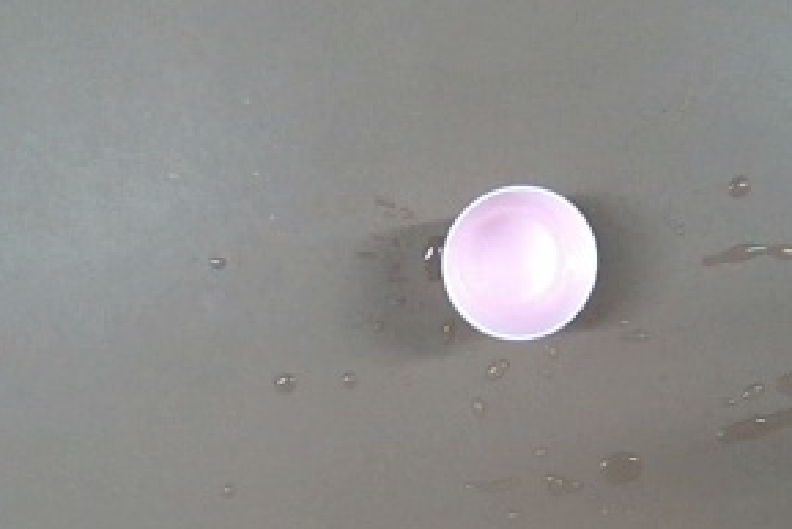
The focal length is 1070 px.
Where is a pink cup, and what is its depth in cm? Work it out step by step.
Pixel: (519, 253)
Endpoints: (442, 263), (596, 263)
Size in the image = 596 − 442 = 154 px
Actual size ≈ 8.4 cm
Distance = focal length × actual size ÷ size in the image = 1070 × 8.4 ÷ 154 = 58.4 cm
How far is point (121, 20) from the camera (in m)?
0.592
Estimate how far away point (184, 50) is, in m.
0.594
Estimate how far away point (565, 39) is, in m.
0.587
